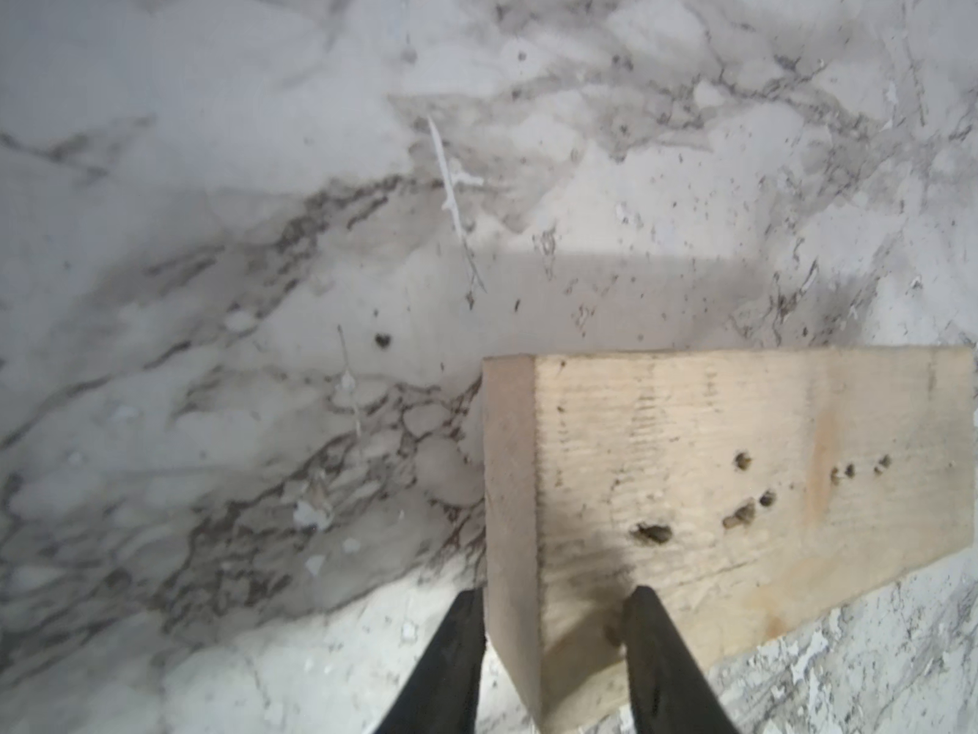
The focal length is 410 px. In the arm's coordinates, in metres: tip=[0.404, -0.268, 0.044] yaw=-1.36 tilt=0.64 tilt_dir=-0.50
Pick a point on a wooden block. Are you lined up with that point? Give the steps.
Wooden block: pixel (755, 482)
Spot straight below the gripper: (543, 607)
Offset right in the image ≈ 0.052 m
Offset up in the image ≈ 0.025 m
Image right, in the arm's axes = (cos(yaw), sin(yaw)) = (cos(-1.36), sin(-1.36)) = (0.209, -0.978)
Image up, in the arm's axes = (-sin(yaw), cos(yaw)) = (0.978, 0.209)
Move = offset right × image right + offset up × image up = 0.052 × (0.209, -0.978) + 0.025 × (0.978, 0.209) = (0.035, -0.046) m
Target = tip + move = (0.404, -0.268) + (0.035, -0.046) = (0.439, -0.314) m
Distance to move = √(0.035² + (-0.046)²) = 0.058 m
Lined up (within 0.02 m)? 0.058 ≥ 0.02, so no
